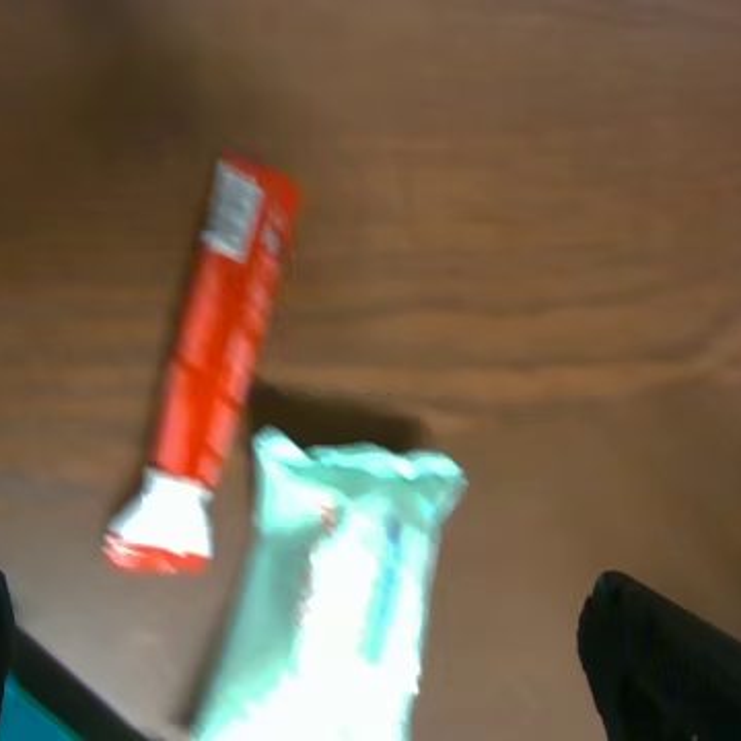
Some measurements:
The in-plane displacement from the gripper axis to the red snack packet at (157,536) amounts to 2 inches to the left and 3 inches down.
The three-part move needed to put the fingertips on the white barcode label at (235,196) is 1 inch to the left, 1 inch up and 7 inches forward.
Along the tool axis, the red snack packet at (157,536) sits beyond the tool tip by 4 inches.
